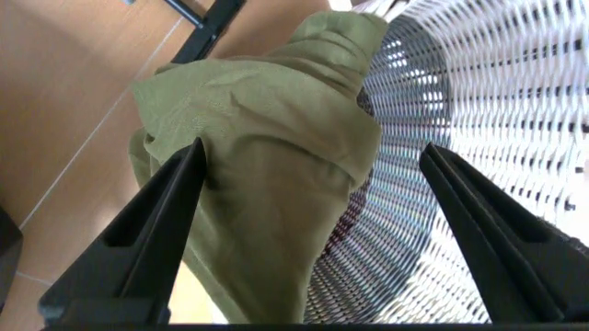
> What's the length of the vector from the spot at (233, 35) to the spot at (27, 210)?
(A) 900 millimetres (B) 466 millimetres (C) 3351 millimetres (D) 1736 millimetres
B
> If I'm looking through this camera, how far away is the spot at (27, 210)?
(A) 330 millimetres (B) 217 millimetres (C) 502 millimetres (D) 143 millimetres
C
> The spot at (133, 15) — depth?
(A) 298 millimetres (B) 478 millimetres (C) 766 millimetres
B
